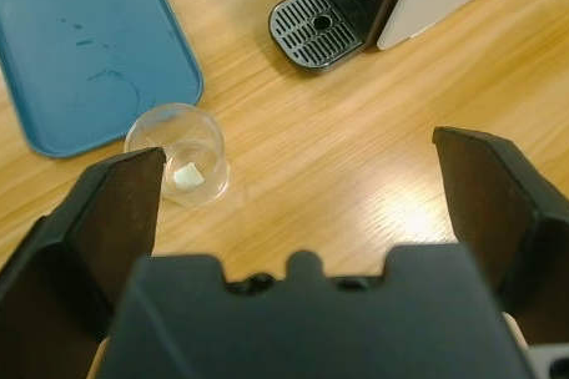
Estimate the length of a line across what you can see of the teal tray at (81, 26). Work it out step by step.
Real span ≈ 17.2 cm
Opposite edges: (1, 69), (168, 6)
Span in pixels = √((168 - 1)² + (69 - 6)²) = 178 px
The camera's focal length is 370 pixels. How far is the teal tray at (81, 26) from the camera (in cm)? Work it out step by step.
Distance = focal length · real span / span in pixels = 370 · 17.2 / 178 = 35.8 cm
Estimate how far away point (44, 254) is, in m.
0.073
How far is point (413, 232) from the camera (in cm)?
36.5
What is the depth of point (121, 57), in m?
0.376
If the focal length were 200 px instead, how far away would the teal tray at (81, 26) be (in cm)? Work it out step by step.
Distance = focal length · real span / span in pixels = 200 · 17.2 / 178 = 19.3 cm
